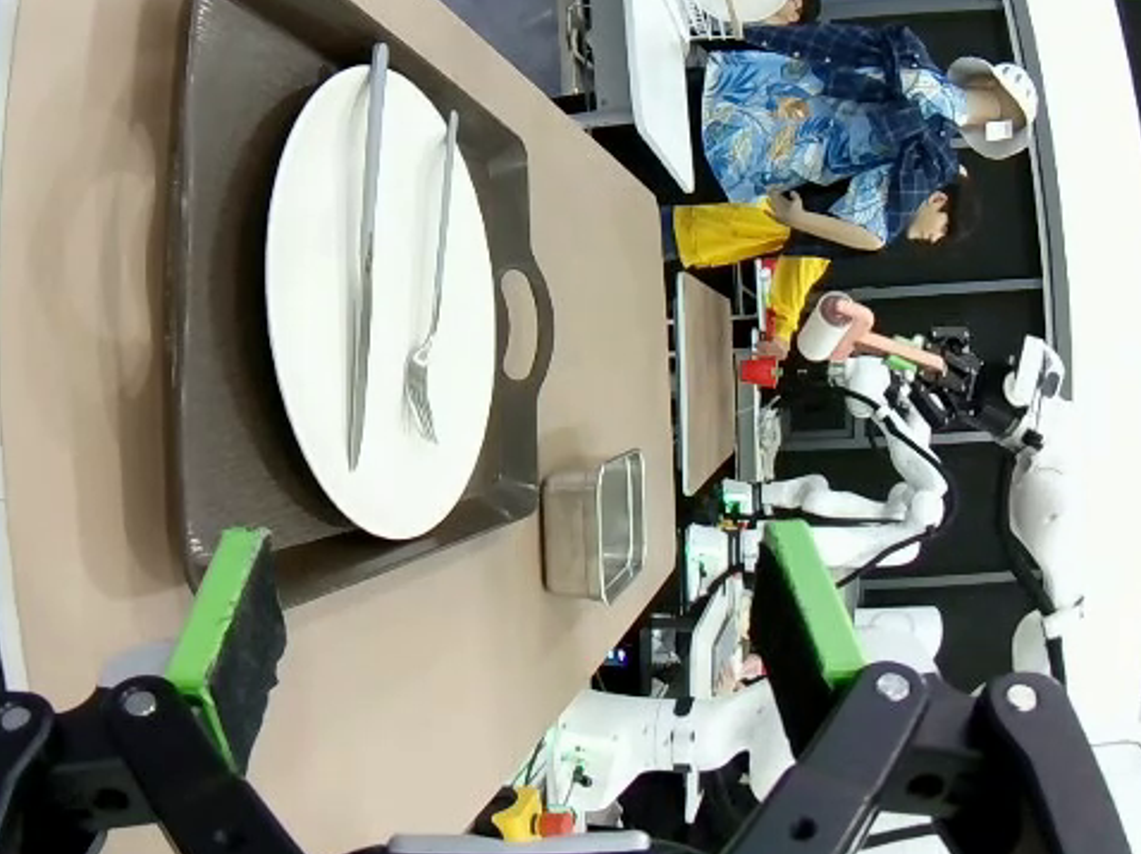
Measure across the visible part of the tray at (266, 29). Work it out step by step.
True size ~ 28.7 cm
Edge pixels: (360, 10), (360, 580)
Size in pixels = 580 - 10 = 570 px
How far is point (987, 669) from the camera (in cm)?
401.3
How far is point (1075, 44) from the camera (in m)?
3.840
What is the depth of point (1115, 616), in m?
3.589
